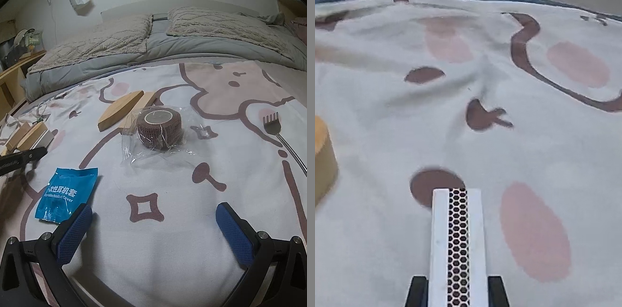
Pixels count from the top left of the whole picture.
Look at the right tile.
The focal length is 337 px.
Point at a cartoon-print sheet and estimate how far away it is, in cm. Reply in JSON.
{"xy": [369, 91], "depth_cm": 17.9}
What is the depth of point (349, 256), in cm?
12.5
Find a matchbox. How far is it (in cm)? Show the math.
Pixel: (457, 266)
Endpoints: (428, 280), (487, 280)
Span in the image = 487 - 428 = 59 px
True span ~ 2.0 cm
Distance from the camera = focal length * true span / span in the image = 337 * 2.0 / 59 = 11.4 cm
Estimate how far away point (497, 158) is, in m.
0.163
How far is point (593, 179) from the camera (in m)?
0.163
